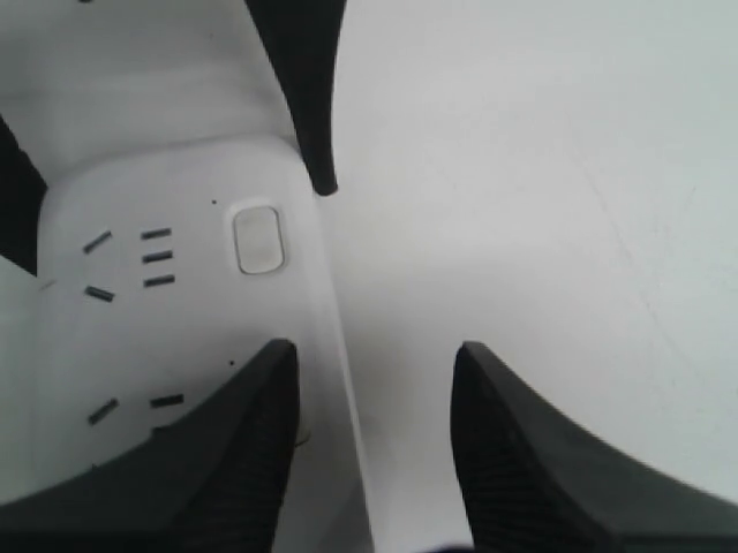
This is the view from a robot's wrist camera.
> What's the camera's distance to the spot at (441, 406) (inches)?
I'd say 5.9 in.
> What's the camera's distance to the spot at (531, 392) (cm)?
It's 9.4 cm away.
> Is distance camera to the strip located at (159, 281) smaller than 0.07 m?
no
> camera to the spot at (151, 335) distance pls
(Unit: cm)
Looks like 13.3 cm.
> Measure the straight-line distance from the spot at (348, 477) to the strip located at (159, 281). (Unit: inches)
approx 2.5 in
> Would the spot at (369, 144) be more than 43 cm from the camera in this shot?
no
